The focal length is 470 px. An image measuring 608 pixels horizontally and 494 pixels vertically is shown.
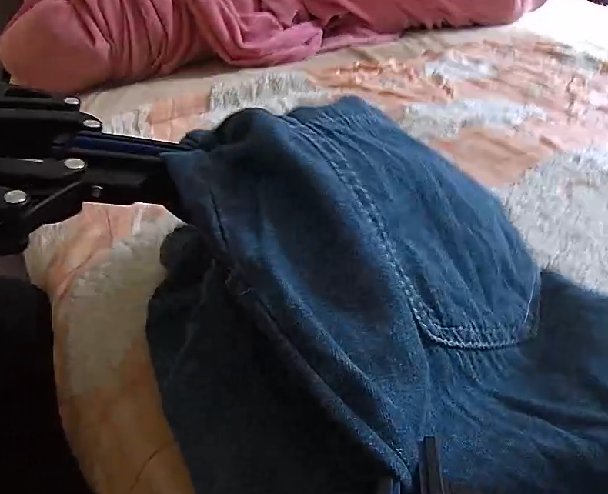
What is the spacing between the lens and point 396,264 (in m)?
0.14

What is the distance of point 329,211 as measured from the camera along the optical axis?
13.7cm

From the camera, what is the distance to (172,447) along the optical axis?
177mm

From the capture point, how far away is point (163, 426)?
0.18 m

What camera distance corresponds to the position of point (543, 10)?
110.3 centimetres

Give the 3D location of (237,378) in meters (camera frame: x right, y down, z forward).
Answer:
(-0.023, 0.043, 0.154)

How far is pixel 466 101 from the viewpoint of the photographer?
455 millimetres

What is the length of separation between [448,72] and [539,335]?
491mm

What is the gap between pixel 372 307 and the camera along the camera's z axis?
12.5cm

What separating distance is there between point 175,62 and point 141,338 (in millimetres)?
521

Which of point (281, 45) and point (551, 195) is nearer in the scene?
point (551, 195)

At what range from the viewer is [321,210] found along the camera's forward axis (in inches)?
5.44

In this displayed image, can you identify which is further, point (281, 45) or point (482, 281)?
point (281, 45)

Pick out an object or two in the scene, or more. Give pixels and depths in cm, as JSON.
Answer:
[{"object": "pants", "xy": [566, 382], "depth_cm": 13.0}]

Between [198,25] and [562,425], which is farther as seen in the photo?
[198,25]

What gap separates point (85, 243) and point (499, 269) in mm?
258

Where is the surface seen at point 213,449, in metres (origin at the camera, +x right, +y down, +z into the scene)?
(-0.033, 0.066, 0.148)

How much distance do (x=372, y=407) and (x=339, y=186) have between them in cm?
6.7
